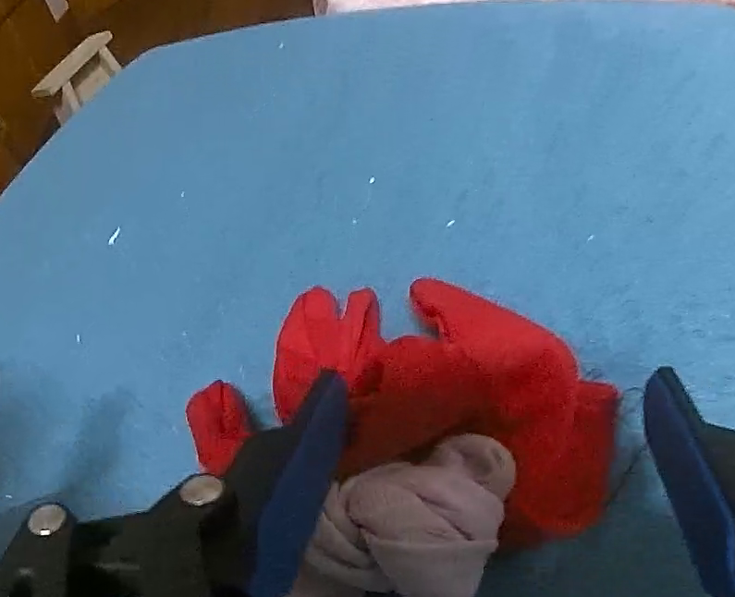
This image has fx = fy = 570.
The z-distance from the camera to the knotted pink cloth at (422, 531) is 10.8 centimeters.
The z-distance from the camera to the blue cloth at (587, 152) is 19.7 centimeters.
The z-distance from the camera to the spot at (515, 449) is 12.8 centimeters.
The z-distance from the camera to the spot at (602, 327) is 15.4 centimeters.
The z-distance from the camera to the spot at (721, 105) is 18.8 centimeters.
